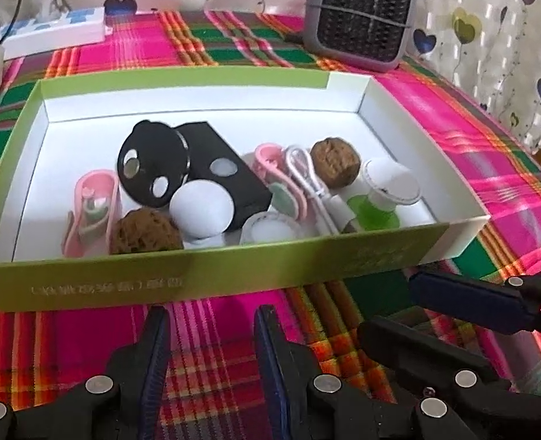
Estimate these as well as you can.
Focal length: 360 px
**Camera-to-spot at pixel (185, 76) range, in centimetres? Just the number.**
21

**distance from camera to the spot at pixel (244, 174), in centimetres? Just the number.**
17

**Please compare the spot at pixel (284, 397) and the spot at pixel (139, 309) and say which is nearer to the camera.**
spot at pixel (284, 397)

**If I'm looking through this camera, how far away is the spot at pixel (96, 162), in centimetres? Just the number.**
19

**Guess how far the spot at pixel (311, 236) is from the lens. Answer in centimetres. Just the number.**
17

**If I'm looking through this camera, how far away is the spot at pixel (141, 151), in centimetres? Just the number.**
17

